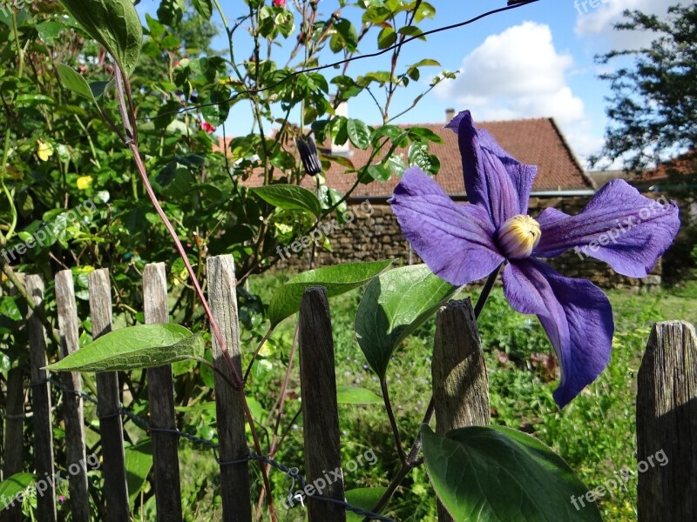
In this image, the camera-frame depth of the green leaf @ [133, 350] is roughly 32.7 centimeters.
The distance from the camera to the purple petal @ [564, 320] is 31.2 centimeters.
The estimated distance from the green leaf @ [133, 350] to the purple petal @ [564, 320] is 17.3 centimeters.
